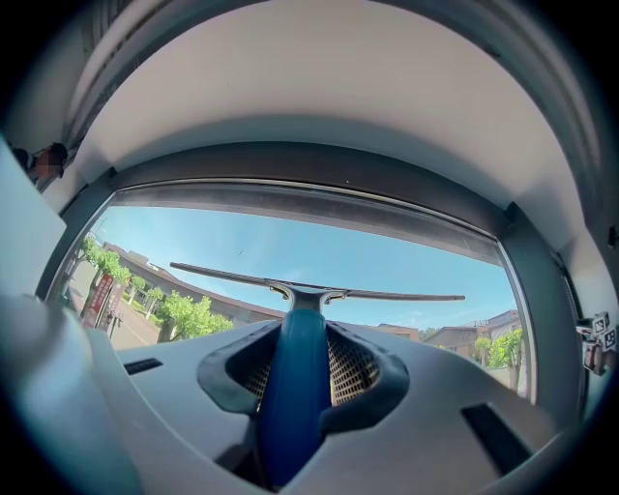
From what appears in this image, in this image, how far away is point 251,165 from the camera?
0.965ft

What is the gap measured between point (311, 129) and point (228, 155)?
21.0 cm

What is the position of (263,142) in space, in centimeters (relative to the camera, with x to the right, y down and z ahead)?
(-10.3, -25.1, 28.1)

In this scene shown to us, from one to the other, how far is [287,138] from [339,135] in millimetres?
112

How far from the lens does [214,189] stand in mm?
342

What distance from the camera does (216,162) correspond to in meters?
0.299

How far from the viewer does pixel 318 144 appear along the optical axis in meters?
0.271

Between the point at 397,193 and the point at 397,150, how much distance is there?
94 mm

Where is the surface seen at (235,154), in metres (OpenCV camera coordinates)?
(-0.176, -0.236, 0.291)

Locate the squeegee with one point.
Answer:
(319, 288)

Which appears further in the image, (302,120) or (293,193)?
(293,193)

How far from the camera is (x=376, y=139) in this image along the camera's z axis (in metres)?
0.235

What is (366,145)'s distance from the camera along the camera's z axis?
0.252m

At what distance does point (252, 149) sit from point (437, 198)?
17.66 inches

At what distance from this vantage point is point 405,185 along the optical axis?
0.882ft

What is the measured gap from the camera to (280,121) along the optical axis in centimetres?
23.6
